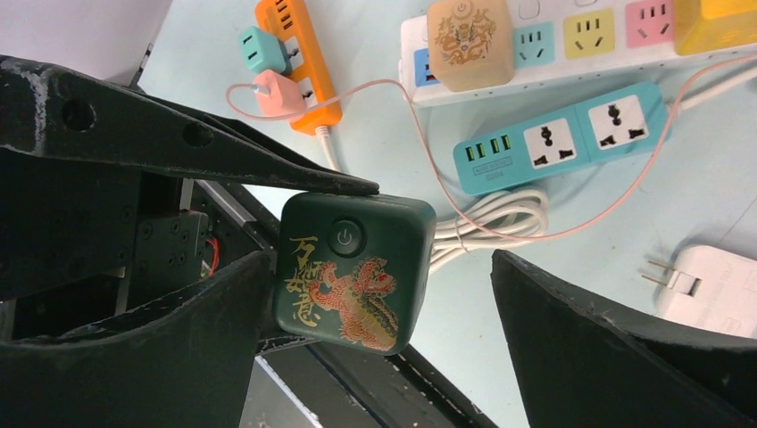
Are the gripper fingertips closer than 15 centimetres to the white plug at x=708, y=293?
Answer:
No.
